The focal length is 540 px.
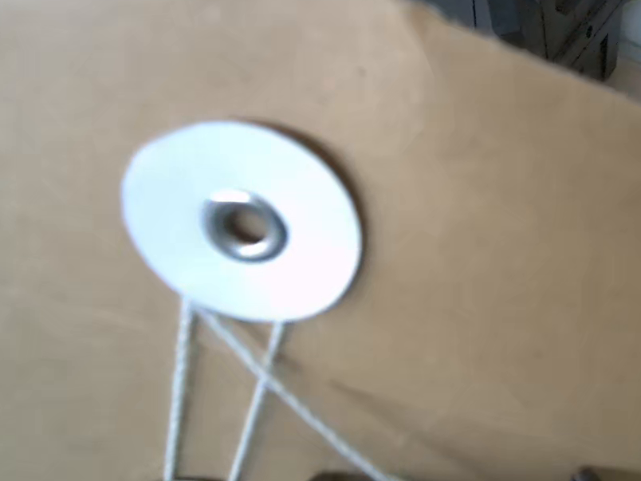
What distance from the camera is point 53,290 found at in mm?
83

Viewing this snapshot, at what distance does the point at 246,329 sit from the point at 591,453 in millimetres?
52

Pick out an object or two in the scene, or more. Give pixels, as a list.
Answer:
- string [176, 392]

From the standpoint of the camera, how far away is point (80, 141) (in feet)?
0.223

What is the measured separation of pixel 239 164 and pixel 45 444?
66 mm

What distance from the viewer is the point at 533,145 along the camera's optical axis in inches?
2.06

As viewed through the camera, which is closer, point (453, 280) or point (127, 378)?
point (453, 280)

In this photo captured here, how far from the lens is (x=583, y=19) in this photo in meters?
0.404

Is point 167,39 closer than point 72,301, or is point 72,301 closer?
point 167,39

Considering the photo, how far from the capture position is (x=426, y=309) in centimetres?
6.7

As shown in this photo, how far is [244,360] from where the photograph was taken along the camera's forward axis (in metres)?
0.080

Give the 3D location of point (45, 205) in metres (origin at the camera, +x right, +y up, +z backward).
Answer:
(-0.032, 0.004, -0.075)

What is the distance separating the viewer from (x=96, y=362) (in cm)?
8.9

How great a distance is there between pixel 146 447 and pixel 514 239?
0.228 feet

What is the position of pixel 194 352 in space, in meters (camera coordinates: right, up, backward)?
(-0.016, -0.014, -0.082)

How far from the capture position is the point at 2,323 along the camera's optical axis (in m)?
0.089

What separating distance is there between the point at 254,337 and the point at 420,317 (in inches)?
0.91
